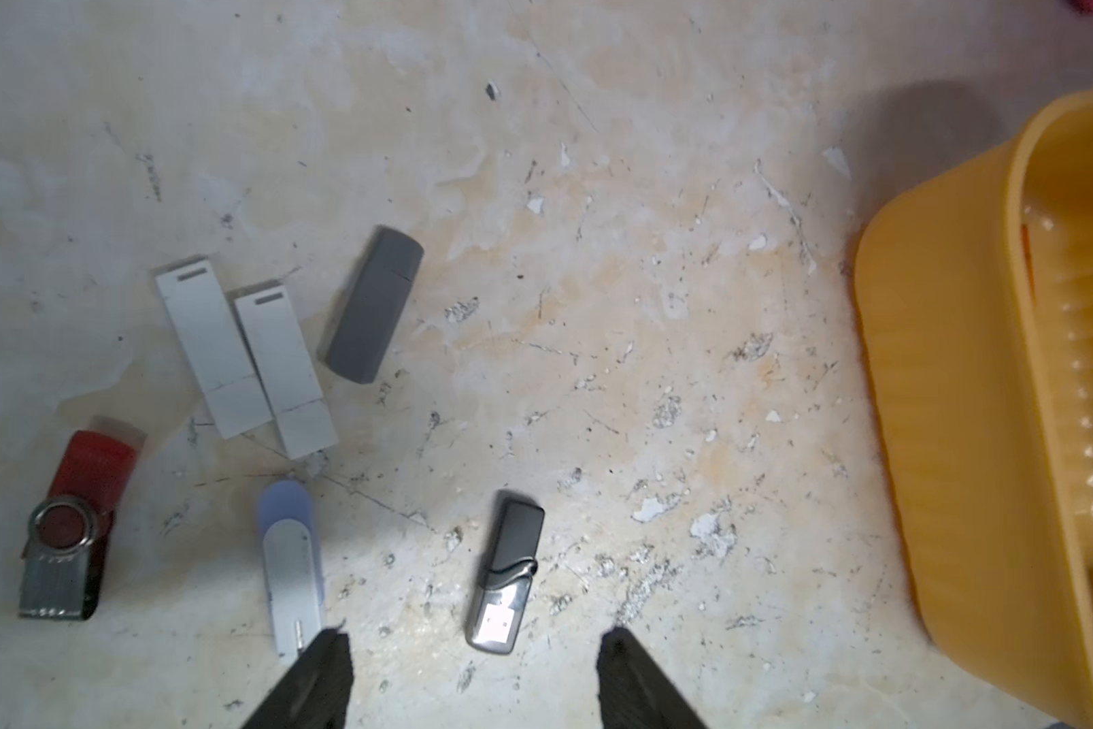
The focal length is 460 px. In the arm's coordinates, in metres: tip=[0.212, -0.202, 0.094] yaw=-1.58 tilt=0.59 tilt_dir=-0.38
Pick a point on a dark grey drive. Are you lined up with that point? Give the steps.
Dark grey drive: pixel (504, 570)
Where the gripper would land: (433, 548)
Offset right in the picture ≈ 0.026 m
Offset up in the picture ≈ -0.007 m
Picture right, in the arm's axes = (cos(yaw), sin(yaw)) = (cos(-1.58), sin(-1.58)) = (-0.009, -1.000)
Picture up, in the arm's axes = (-sin(yaw), cos(yaw)) = (1.000, -0.009)
Move = offset right * picture right + offset up * picture up = 0.026 * (-0.009, -1.000) + (-0.007) * (1.000, -0.009) = (-0.007, -0.026) m
Goal = tip + move = (0.212, -0.202) + (-0.007, -0.026) = (0.205, -0.228) m
Length of the move = sqrt((-0.007)^2 + (-0.026)^2) = 0.027 m
Lined up (within 0.02 m)? 0.027 >= 0.02, so no
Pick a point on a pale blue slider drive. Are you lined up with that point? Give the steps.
Pale blue slider drive: pixel (290, 560)
Where the gripper would land: (433, 548)
Offset right in the picture ≈ -0.050 m
Offset up in the picture ≈ 0.002 m
Picture right, in the arm's axes = (cos(yaw), sin(yaw)) = (cos(-1.58), sin(-1.58)) = (-0.009, -1.000)
Picture up, in the arm's axes = (-sin(yaw), cos(yaw)) = (1.000, -0.009)
Move = offset right * picture right + offset up * picture up = -0.050 * (-0.009, -1.000) + 0.002 * (1.000, -0.009) = (0.002, 0.050) m
Goal = tip + move = (0.212, -0.202) + (0.002, 0.050) = (0.214, -0.152) m
Length of the move = sqrt(0.002^2 + 0.050^2) = 0.050 m
Lined up (within 0.02 m)? 0.050 >= 0.02, so no
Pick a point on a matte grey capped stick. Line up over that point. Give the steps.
Matte grey capped stick: pixel (375, 305)
Where the gripper would land: (433, 548)
Offset right in the picture ≈ -0.023 m
Offset up in the picture ≈ 0.086 m
Picture right, in the arm's axes = (cos(yaw), sin(yaw)) = (cos(-1.58), sin(-1.58)) = (-0.009, -1.000)
Picture up, in the arm's axes = (-sin(yaw), cos(yaw)) = (1.000, -0.009)
Move = offset right * picture right + offset up * picture up = -0.023 * (-0.009, -1.000) + 0.086 * (1.000, -0.009) = (0.086, 0.022) m
Goal = tip + move = (0.212, -0.202) + (0.086, 0.022) = (0.298, -0.180) m
Length of the move = sqrt(0.086^2 + 0.022^2) = 0.089 m
Lined up to begin with (within 0.02 m)? 0.089 >= 0.02, so no
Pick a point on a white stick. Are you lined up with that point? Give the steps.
White stick: pixel (215, 349)
Where the gripper would land: (433, 548)
Offset right in the picture ≈ -0.076 m
Offset up in the picture ≈ 0.069 m
Picture right, in the arm's axes = (cos(yaw), sin(yaw)) = (cos(-1.58), sin(-1.58)) = (-0.009, -1.000)
Picture up, in the arm's axes = (-sin(yaw), cos(yaw)) = (1.000, -0.009)
Move = offset right * picture right + offset up * picture up = -0.076 * (-0.009, -1.000) + 0.069 * (1.000, -0.009) = (0.070, 0.075) m
Goal = tip + move = (0.212, -0.202) + (0.070, 0.075) = (0.282, -0.127) m
Length of the move = sqrt(0.070^2 + 0.075^2) = 0.103 m
Lined up (within 0.02 m)? 0.103 >= 0.02, so no
